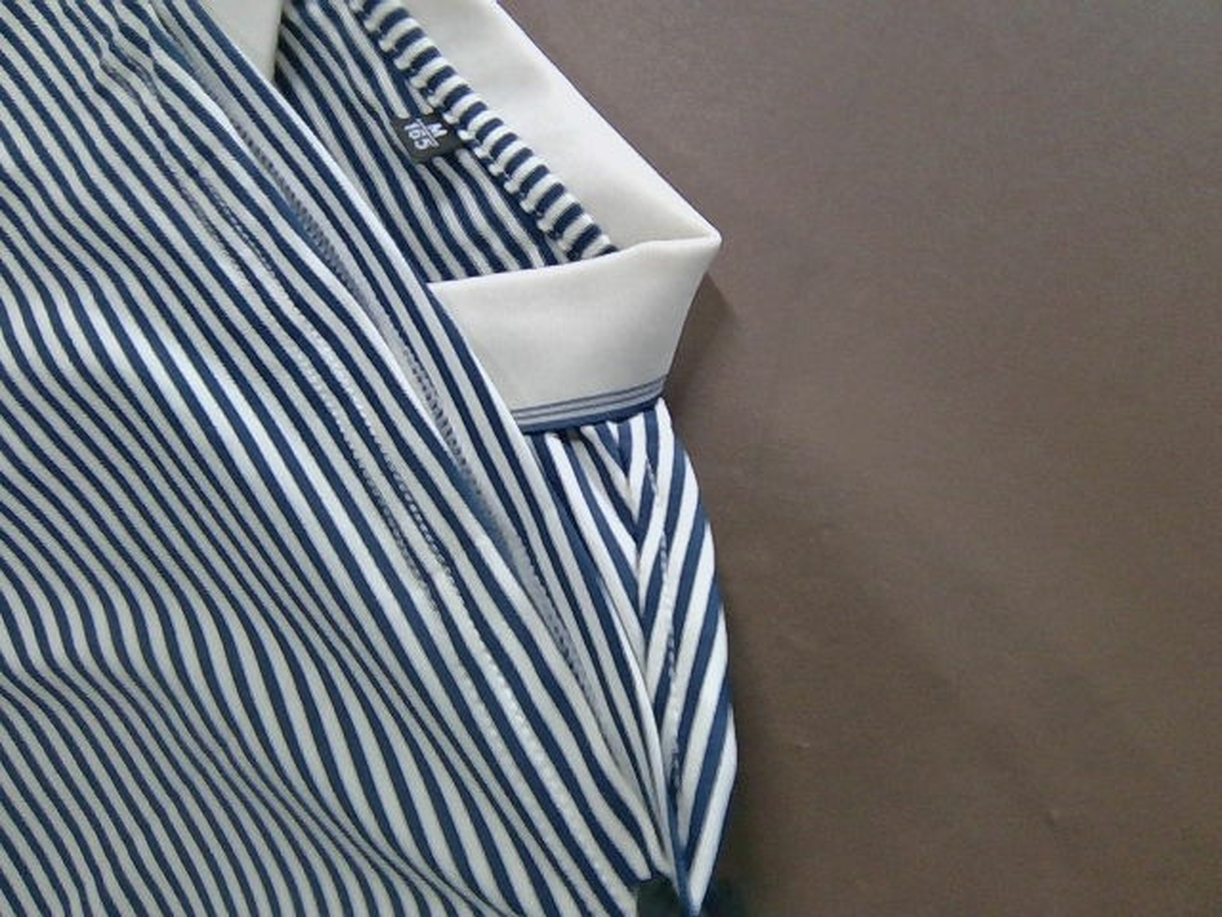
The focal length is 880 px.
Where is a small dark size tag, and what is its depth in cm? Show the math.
Position in the image: (426, 134)
Endpoints: (403, 143), (448, 126)
Size in pixels = sqrt((448 - 403)**2 + (143 - 126)**2) = 48 px
Physical size ~ 1.2 cm
Depth = focal length * physical size / size in pixels = 880 * 1.2 / 48 = 22.0 cm
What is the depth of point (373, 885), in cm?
20.4
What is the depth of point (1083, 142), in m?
0.21
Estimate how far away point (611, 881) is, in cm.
18.4
